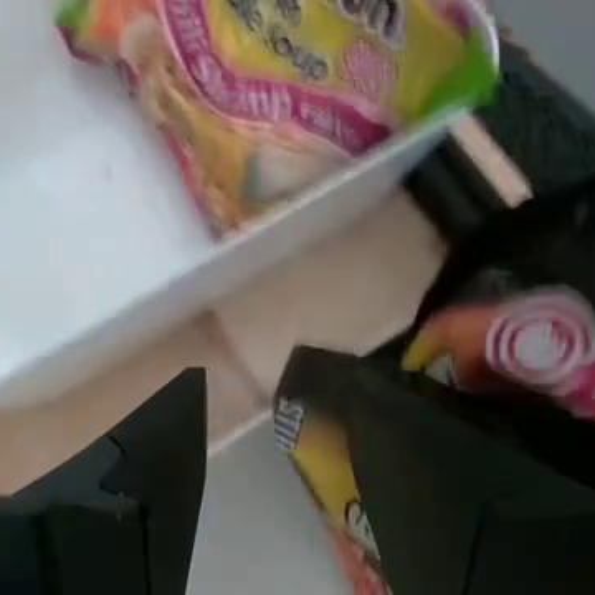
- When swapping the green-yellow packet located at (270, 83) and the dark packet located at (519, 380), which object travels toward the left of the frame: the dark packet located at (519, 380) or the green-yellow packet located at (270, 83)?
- The dark packet.
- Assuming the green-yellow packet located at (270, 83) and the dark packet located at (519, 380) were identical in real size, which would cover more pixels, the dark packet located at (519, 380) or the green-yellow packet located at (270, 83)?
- The dark packet.
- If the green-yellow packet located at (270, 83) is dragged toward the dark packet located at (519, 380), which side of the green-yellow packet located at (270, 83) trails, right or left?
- Left.
